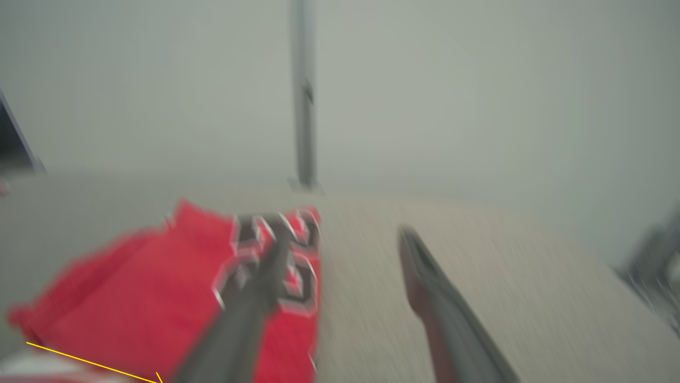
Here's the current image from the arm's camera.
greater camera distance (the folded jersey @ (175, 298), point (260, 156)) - point (260, 156)
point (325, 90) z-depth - 64.9 centimetres
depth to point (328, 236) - 31.4 centimetres
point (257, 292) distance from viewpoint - 7.5 centimetres
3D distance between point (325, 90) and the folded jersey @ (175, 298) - 59.6 centimetres
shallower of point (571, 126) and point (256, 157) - point (571, 126)
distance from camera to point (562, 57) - 52.9 centimetres
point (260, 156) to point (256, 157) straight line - 1.4 centimetres
